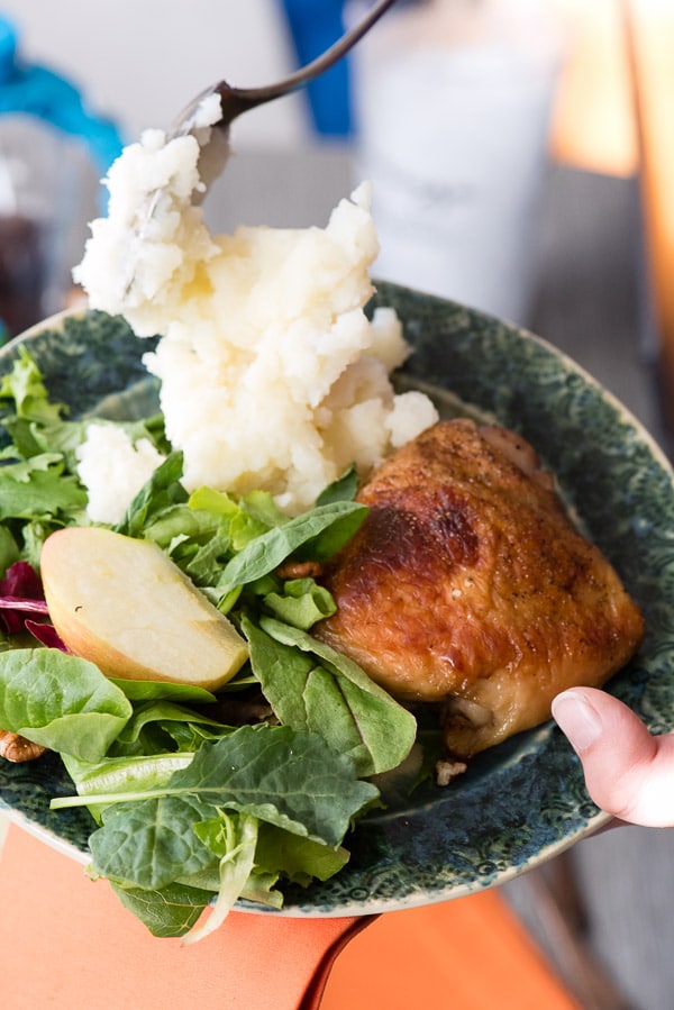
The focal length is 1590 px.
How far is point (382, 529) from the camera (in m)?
0.540
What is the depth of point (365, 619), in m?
0.521
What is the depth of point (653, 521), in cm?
58.6
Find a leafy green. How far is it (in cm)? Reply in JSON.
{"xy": [329, 695], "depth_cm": 50.4}
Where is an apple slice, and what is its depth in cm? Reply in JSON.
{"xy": [135, 611], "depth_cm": 51.0}
